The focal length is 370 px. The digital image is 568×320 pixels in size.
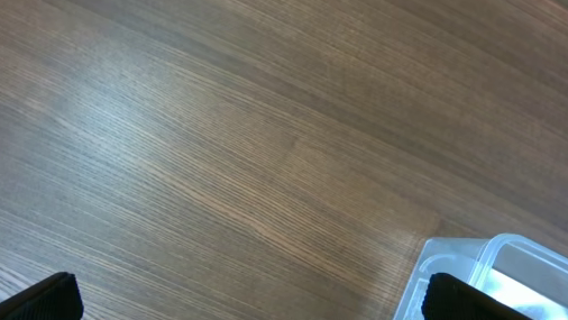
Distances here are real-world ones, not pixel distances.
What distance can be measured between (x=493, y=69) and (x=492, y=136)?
7.4 cm

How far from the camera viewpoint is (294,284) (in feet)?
1.10

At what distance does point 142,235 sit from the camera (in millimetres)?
315

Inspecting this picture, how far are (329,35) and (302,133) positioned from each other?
0.11 metres

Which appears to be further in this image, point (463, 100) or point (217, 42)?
point (463, 100)

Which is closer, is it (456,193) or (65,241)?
(65,241)

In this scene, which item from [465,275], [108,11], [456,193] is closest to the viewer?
[465,275]

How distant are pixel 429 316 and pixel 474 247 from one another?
24.4cm

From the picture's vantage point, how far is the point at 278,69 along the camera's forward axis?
35.9cm

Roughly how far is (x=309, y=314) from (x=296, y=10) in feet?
0.97

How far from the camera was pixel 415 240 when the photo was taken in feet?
1.19

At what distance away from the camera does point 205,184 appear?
33.1 centimetres

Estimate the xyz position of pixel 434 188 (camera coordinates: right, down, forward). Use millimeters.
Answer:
(149, 28, 374)

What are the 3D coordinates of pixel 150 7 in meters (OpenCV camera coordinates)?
(-0.129, -0.148, 0.343)

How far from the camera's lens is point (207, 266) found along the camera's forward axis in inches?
12.69

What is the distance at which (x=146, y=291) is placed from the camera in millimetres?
310

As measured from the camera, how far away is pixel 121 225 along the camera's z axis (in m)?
0.31

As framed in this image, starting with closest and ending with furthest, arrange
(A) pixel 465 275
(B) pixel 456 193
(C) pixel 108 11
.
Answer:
(A) pixel 465 275
(C) pixel 108 11
(B) pixel 456 193

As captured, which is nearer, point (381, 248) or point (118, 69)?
point (118, 69)

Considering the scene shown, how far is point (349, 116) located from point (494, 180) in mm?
164

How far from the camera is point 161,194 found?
0.32 meters

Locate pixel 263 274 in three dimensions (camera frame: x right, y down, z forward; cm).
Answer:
(-1.9, 10.4, 33.1)

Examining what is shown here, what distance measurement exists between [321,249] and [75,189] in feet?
0.75
